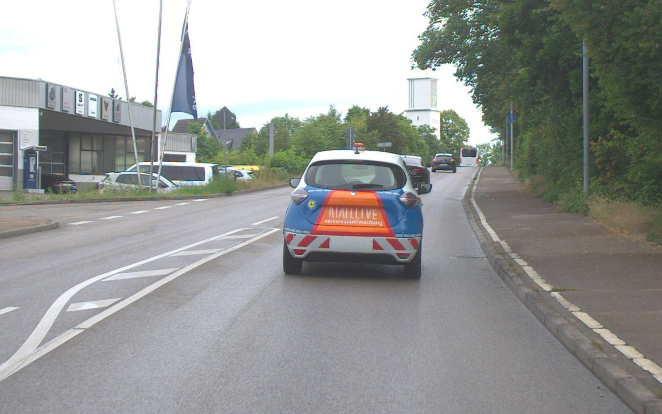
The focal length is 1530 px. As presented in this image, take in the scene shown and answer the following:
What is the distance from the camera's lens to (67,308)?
14301 mm

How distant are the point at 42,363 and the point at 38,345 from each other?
3.76 ft

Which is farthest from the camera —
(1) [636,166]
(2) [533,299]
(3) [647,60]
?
(1) [636,166]

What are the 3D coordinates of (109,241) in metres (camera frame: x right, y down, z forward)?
(-3.49, 0.54, 24.09)

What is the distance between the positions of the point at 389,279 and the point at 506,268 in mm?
3064

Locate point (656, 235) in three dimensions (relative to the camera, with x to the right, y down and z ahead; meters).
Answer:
(5.13, 0.44, 24.09)

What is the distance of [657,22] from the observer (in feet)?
70.1

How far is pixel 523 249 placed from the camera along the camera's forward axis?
2311cm

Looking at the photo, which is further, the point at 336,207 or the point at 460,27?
the point at 460,27

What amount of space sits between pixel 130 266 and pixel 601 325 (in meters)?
8.02

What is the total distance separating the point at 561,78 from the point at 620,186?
626 cm

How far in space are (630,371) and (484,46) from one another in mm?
39870

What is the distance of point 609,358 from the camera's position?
1107 cm

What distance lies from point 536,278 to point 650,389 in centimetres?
834

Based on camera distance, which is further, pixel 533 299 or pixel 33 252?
pixel 33 252

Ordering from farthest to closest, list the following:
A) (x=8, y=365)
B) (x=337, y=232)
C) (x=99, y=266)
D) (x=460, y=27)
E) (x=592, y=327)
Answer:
(x=460, y=27) > (x=99, y=266) > (x=337, y=232) > (x=592, y=327) > (x=8, y=365)

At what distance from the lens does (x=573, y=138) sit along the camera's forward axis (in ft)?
133

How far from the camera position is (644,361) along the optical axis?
10857 mm

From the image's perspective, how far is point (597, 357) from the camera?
1134 cm

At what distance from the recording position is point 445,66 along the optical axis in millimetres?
50737

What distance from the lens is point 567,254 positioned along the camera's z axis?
21397 millimetres

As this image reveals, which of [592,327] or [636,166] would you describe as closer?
[592,327]

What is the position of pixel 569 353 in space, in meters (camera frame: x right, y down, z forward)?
(1.90, 1.15, 12.19)
